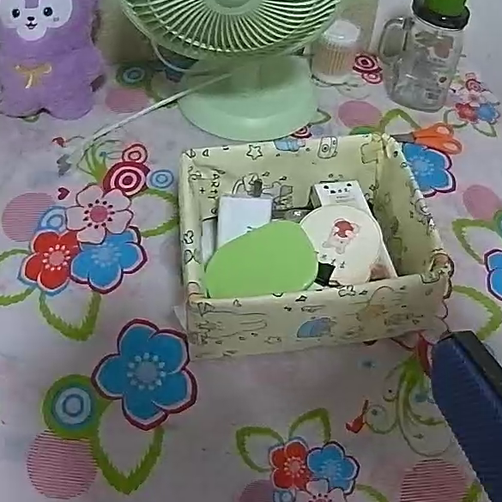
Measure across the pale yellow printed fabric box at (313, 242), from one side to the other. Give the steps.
Actual size ~ 17.8 cm
Edges: (303, 139), (323, 344)
Size in pixels = sqrt((323 - 303)**2 + (344 - 139)**2) = 206 px
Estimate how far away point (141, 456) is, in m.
0.364
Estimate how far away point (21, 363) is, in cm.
41.5
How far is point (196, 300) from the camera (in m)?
0.353
